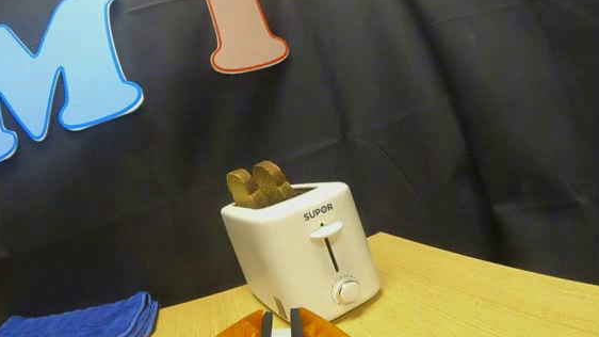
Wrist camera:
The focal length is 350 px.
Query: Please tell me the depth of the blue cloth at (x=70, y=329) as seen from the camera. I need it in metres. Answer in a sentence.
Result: The distance from the camera to the blue cloth at (x=70, y=329) is 0.400 m.
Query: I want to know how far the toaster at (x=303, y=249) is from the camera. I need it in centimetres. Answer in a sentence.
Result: Along the camera's viewing axis, the toaster at (x=303, y=249) is 31.8 cm out.
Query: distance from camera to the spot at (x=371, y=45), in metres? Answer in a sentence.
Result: The camera sees the spot at (x=371, y=45) at a depth of 0.617 m.
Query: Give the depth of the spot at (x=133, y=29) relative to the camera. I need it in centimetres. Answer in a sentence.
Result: Along the camera's viewing axis, the spot at (x=133, y=29) is 51.9 cm out.
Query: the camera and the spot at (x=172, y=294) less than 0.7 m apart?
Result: yep
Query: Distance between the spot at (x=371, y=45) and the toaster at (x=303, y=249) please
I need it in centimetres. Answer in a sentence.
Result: The distance of the spot at (x=371, y=45) from the toaster at (x=303, y=249) is about 48.5 cm.
